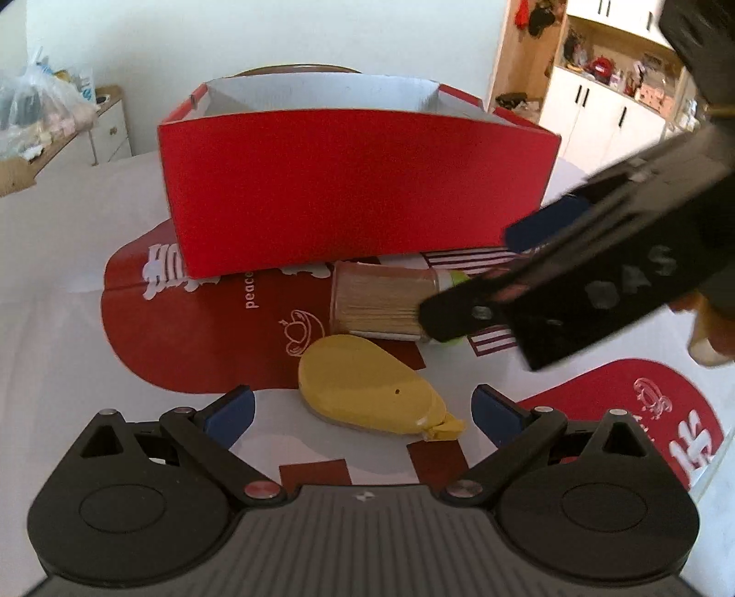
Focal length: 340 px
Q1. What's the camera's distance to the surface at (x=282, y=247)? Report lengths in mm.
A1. About 216 millimeters from the camera.

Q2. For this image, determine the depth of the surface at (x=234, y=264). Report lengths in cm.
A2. Approximately 21.3 centimeters.

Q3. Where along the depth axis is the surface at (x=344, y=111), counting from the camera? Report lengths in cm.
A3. Depth: 15.9 centimeters.

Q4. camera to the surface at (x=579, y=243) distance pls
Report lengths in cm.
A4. 7.2 centimeters, roughly.

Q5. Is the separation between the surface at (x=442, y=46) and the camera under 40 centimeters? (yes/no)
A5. no

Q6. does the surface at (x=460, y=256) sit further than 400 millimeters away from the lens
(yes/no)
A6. no

